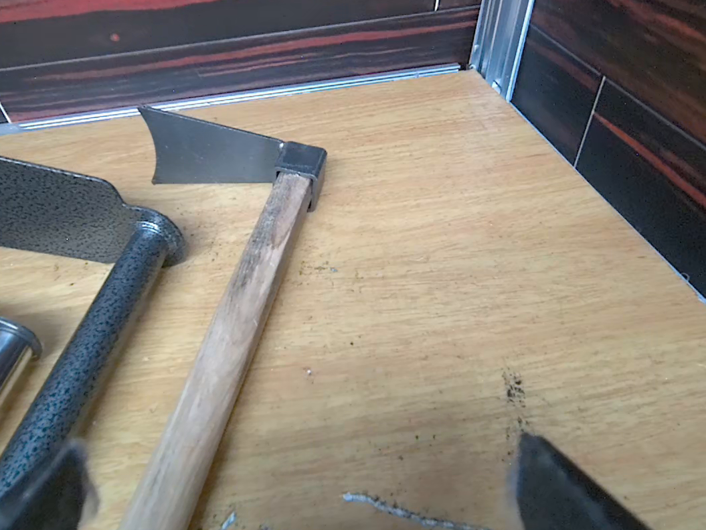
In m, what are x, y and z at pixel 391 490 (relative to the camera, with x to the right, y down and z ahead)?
(0.013, 0.082, 0.195)

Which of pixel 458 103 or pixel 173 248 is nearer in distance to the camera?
pixel 173 248

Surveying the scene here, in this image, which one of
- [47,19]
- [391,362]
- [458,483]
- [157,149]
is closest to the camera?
[458,483]

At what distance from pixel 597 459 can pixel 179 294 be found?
211 mm

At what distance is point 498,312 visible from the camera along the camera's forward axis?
0.841 feet

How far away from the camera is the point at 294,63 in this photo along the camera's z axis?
0.45 metres

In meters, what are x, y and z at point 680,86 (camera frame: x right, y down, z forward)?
(0.207, -0.109, 0.311)

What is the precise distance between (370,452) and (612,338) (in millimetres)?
135

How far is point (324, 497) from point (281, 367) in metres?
0.06

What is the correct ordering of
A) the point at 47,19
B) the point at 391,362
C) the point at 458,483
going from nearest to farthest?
1. the point at 458,483
2. the point at 391,362
3. the point at 47,19

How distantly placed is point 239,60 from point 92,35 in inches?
5.51

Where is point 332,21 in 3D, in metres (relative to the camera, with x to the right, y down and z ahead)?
(-0.021, -0.226, 0.425)

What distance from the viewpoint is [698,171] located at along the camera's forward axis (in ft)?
1.03

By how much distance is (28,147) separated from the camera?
0.35 m

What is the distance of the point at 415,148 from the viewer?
357 mm

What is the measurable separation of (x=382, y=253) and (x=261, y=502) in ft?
0.47

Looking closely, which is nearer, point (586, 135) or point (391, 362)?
point (391, 362)

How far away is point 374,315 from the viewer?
0.819 ft

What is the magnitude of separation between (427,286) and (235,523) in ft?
0.48

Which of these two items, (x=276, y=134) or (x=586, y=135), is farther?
(x=586, y=135)

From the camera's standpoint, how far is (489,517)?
192mm

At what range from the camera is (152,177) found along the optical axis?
32.5cm

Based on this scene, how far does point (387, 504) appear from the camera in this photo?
192 mm
